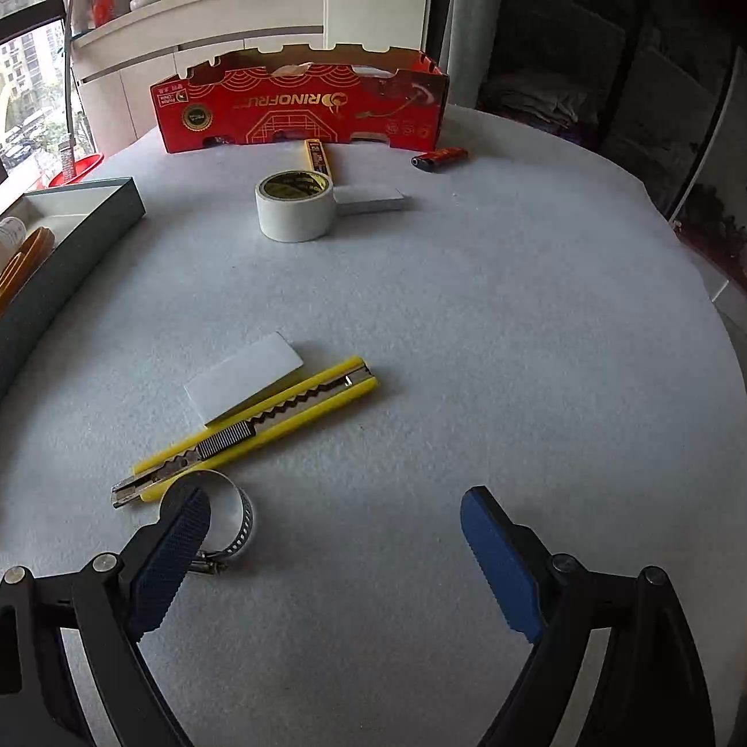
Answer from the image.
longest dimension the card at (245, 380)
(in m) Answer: Looks like 0.050 metres.
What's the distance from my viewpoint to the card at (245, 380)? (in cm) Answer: It's 14.7 centimetres away.
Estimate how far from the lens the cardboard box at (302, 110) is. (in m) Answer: I'd say 0.254 metres.
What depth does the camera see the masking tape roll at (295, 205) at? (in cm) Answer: Looks like 18.1 centimetres.
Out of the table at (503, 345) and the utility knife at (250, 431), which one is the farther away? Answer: It's the table.
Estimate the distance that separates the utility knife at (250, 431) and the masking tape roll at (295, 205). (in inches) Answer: It comes to 5.1 inches.
